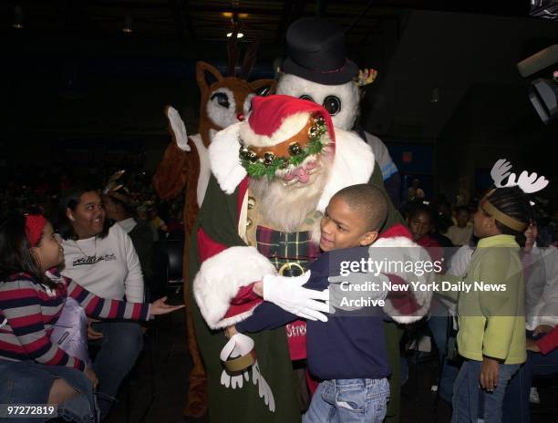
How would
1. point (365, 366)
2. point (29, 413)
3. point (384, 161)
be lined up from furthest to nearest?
1. point (384, 161)
2. point (29, 413)
3. point (365, 366)

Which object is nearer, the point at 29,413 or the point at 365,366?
the point at 365,366

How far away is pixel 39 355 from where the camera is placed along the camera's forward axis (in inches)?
82.0

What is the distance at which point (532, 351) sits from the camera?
2488 mm

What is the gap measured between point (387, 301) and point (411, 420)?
1.89 m

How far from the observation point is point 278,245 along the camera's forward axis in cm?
197

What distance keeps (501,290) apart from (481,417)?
0.58m

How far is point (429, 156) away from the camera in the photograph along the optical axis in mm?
13219

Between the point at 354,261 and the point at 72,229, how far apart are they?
2034 mm

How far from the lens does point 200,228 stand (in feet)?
6.62

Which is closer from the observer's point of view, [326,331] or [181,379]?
[326,331]

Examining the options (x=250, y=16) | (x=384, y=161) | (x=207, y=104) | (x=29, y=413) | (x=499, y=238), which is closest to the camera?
(x=29, y=413)

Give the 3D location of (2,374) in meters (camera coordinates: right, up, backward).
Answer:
(-1.08, -0.63, -1.96)

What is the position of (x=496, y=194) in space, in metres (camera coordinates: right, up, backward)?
(1.01, 0.08, -2.34)

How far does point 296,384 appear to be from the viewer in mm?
2053

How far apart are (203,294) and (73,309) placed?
0.88m

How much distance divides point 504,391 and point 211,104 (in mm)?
2396

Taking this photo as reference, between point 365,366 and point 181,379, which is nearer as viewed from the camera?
point 365,366

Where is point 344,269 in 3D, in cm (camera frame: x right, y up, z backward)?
(21, -18, -161)

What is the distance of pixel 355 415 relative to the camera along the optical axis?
1650 millimetres

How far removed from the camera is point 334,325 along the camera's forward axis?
1623 millimetres

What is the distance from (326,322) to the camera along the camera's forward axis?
1.64 m

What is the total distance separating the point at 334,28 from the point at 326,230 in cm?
109
